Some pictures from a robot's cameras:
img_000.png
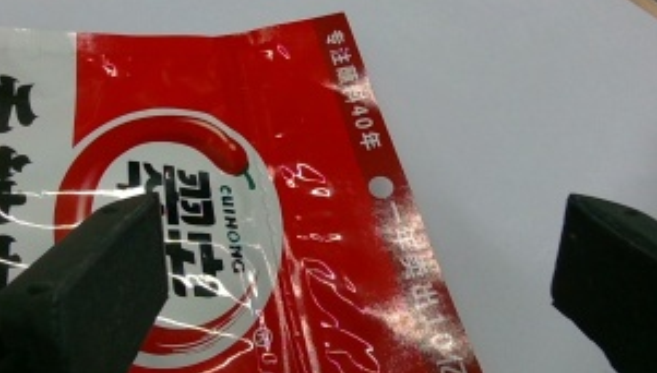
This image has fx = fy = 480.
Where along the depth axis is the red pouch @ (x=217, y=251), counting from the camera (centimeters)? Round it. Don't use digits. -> Thirteen centimetres
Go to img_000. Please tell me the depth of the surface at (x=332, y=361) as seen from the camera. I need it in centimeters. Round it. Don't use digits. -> Twelve centimetres
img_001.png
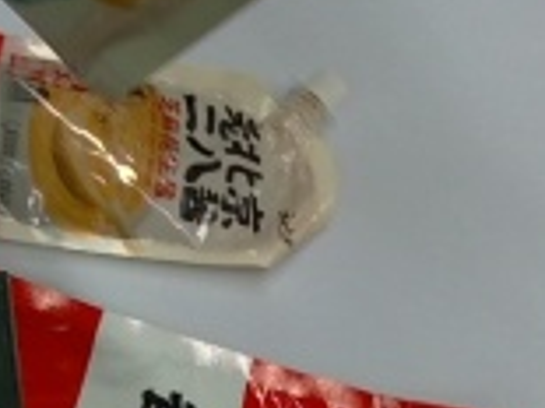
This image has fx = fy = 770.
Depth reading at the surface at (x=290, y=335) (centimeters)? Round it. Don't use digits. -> Twenty-nine centimetres
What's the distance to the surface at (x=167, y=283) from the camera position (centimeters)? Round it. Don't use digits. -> Twenty-nine centimetres
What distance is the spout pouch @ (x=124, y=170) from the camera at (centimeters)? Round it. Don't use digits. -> Twenty-nine centimetres
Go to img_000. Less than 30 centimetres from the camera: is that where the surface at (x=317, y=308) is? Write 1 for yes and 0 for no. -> 1
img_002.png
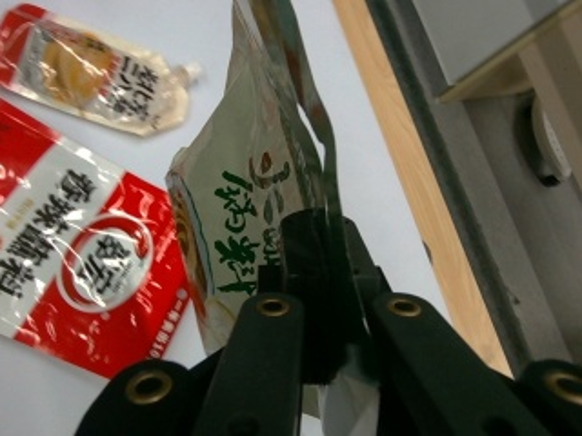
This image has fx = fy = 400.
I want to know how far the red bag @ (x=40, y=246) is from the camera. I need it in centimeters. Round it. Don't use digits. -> Thirty centimetres
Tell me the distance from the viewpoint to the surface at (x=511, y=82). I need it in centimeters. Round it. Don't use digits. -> One hundred sixty-four centimetres
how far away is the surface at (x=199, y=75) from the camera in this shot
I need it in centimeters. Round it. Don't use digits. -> Forty centimetres
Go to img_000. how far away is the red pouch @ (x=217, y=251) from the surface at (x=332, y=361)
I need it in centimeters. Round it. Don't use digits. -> Four centimetres
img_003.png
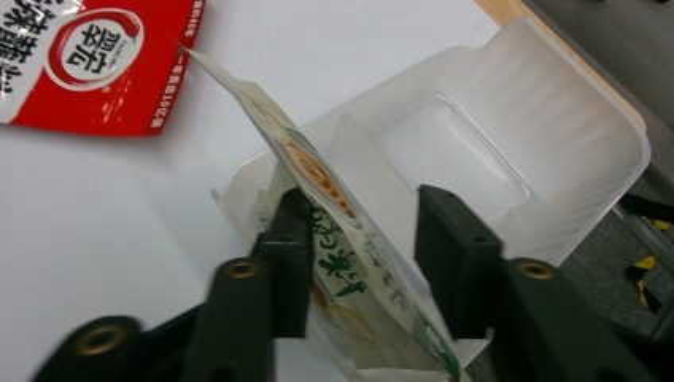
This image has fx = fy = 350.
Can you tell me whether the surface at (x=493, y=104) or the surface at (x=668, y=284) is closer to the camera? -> The surface at (x=493, y=104)
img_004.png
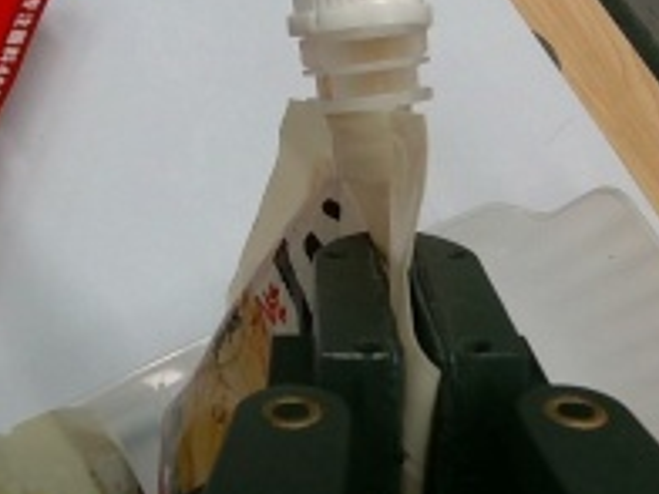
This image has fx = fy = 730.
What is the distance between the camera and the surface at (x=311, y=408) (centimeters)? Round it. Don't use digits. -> Seven centimetres
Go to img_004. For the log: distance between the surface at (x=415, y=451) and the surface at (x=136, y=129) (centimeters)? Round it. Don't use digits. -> Twenty-six centimetres
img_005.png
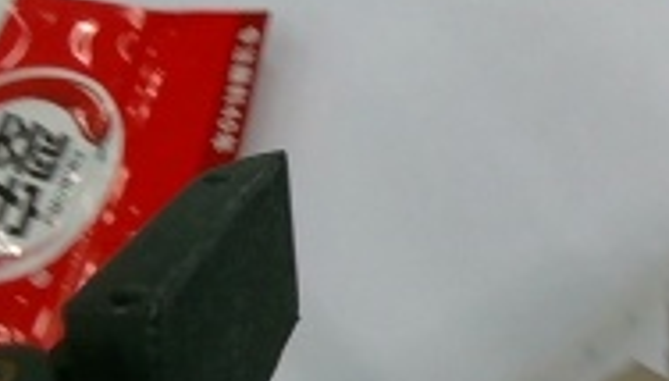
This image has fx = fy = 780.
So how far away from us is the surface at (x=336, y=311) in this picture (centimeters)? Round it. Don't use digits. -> Twenty-nine centimetres
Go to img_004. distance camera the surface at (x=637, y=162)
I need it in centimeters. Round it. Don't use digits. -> Forty-three centimetres
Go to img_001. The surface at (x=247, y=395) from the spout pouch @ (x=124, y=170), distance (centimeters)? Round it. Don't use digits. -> Ten centimetres
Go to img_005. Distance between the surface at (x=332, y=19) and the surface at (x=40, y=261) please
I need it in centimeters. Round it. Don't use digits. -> Fifteen centimetres
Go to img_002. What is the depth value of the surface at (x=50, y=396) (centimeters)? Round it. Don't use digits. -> Twenty-eight centimetres
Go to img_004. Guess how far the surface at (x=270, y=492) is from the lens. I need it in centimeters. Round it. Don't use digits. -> Six centimetres
